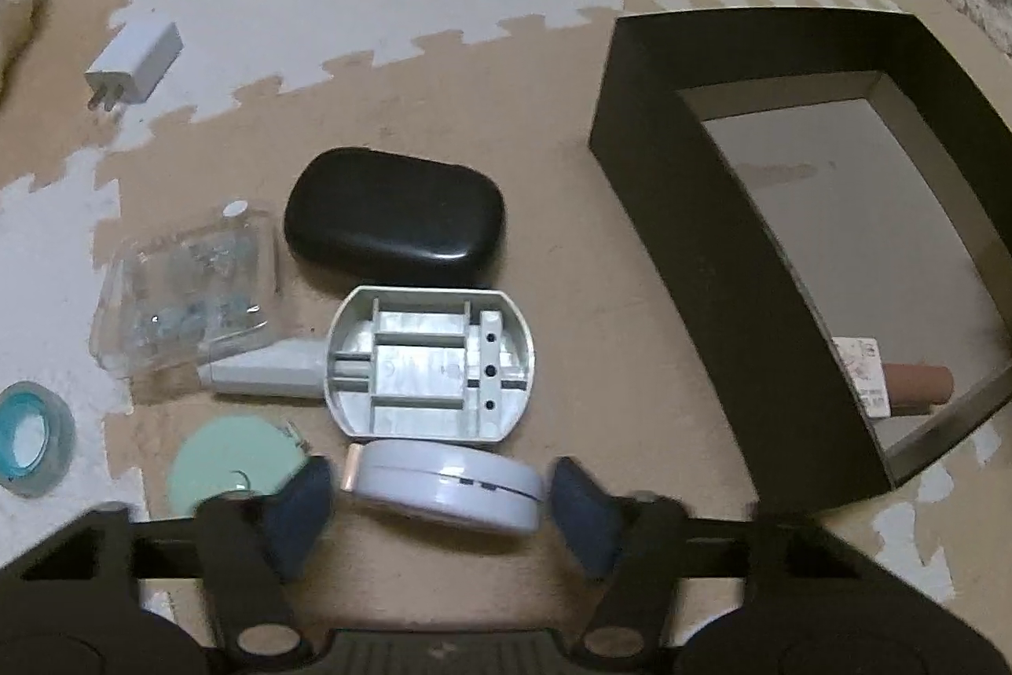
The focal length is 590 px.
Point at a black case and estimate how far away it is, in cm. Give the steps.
Pixel: (388, 218)
Endpoints: (288, 200), (499, 239)
Span in the image = √((499 − 288)² + (239 − 200)²) = 215 px
Actual span ≈ 7.5 cm
Distance = focal length × actual span ÷ span in the image = 590 × 7.5 ÷ 215 = 20.6 cm
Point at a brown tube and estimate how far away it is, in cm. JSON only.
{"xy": [912, 385], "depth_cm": 17.2}
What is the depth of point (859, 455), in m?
0.12
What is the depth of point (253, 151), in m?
0.25
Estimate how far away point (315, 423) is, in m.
0.20
